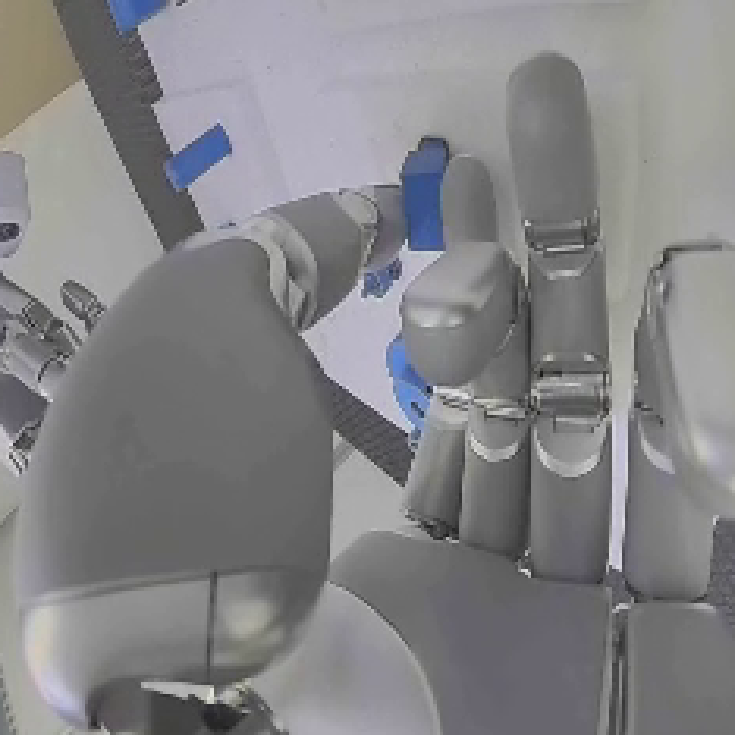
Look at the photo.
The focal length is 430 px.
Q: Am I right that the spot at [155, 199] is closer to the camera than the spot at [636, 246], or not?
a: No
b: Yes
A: a
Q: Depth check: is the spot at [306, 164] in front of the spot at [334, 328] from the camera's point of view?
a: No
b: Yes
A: b
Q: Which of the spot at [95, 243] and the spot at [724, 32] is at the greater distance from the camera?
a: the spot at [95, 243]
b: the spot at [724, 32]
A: a
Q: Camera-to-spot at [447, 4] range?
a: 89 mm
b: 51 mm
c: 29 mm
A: a
